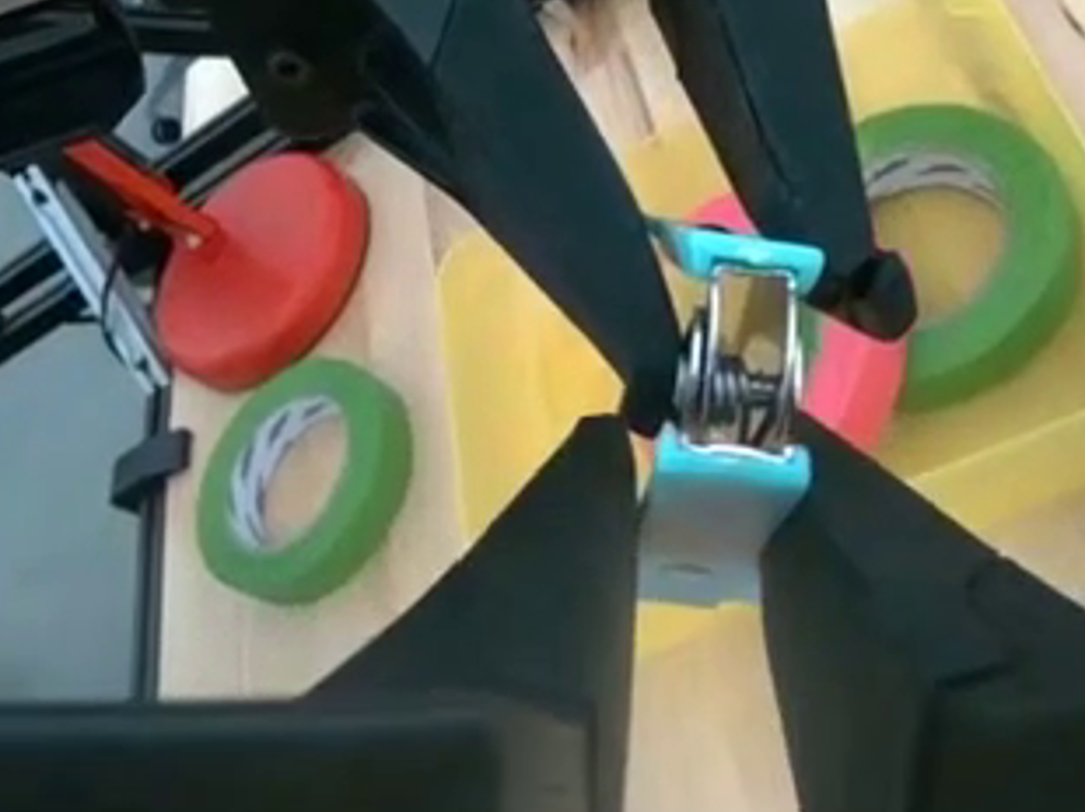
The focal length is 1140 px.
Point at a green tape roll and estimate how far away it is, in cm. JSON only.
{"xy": [292, 572], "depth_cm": 52.1}
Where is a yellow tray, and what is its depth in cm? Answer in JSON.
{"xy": [1083, 418], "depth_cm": 32.7}
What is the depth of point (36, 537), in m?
2.199
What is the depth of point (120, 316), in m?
0.683
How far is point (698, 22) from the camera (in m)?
0.115
